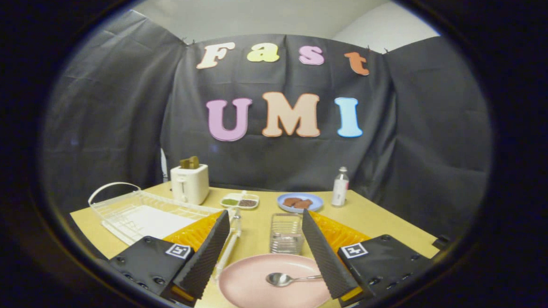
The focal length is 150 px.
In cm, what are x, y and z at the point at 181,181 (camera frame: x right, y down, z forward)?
(-35.3, 11.9, 50.3)

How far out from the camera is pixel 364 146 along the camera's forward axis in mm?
911

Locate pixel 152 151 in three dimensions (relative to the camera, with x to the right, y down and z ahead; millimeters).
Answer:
(-840, -23, 824)

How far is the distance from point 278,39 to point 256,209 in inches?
51.41

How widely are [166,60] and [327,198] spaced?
59.70 inches

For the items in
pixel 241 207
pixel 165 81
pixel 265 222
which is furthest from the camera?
pixel 165 81

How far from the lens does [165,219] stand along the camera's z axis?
0.36 metres

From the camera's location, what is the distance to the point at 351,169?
93.5 cm

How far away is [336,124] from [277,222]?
2.690 ft

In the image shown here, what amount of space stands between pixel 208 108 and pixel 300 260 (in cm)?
103.7

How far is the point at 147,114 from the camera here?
73.5 centimetres

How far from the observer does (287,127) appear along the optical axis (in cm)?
94.3

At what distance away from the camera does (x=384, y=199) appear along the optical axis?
0.90 metres

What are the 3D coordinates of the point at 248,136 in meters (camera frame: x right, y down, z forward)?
(-0.157, -0.125, 0.950)

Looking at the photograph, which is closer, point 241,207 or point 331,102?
point 241,207

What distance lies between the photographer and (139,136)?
27.70 inches

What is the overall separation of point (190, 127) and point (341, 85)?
108.6 centimetres

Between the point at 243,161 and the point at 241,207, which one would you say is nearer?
the point at 241,207

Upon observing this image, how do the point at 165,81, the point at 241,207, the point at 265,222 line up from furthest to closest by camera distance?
the point at 165,81, the point at 241,207, the point at 265,222

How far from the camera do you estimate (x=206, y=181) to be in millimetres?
677

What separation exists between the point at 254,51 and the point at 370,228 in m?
1.33

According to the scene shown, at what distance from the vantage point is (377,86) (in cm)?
86.8
